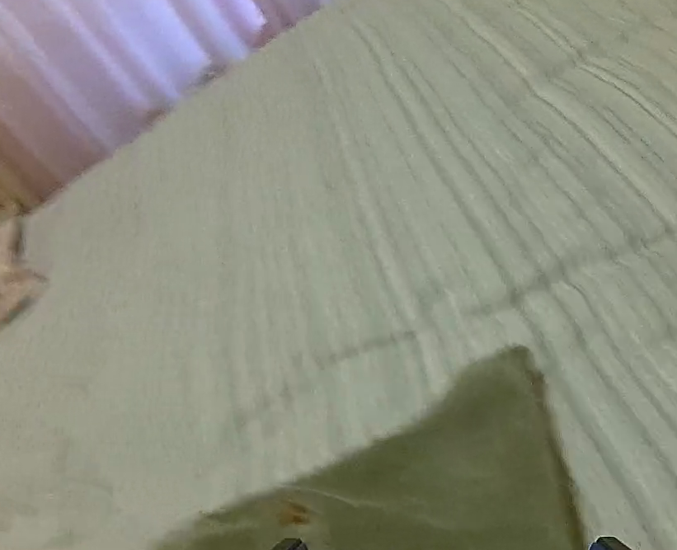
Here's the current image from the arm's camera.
depth from camera for the spot at pixel (587, 204)
Give it in centimetres. Just the number.

44.3

Can you tell how far the spot at pixel (421, 116) is from the camera, in centimetres? Just the number.

64.0

distance camera the spot at pixel (291, 515)
Give it in centimetres. Just the number.

32.3

How far is the spot at pixel (658, 173) from where the picture was taken, in centimetres? Just the number.

43.0

